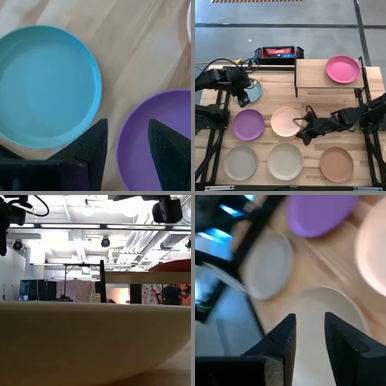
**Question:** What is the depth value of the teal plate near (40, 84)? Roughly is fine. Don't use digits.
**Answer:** twenty-nine centimetres

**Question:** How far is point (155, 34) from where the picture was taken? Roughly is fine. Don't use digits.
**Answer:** twenty-seven centimetres

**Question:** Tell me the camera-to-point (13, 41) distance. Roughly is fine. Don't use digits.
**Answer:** twenty-eight centimetres

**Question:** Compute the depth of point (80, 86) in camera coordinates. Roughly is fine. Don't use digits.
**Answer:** twenty-eight centimetres

